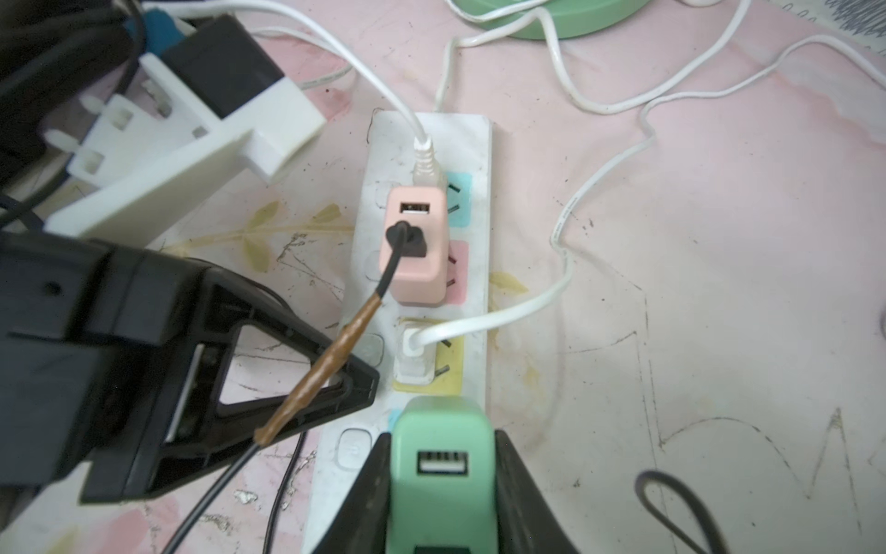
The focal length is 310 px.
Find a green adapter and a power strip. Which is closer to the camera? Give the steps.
Green adapter: at (441, 479), depth ≈ 7.5 cm
Power strip: at (474, 143), depth ≈ 19.4 cm
Comparison: 7.5 < 19.4
Answer: green adapter
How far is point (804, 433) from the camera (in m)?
0.17
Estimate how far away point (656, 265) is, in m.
0.20
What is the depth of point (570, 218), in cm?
21.0
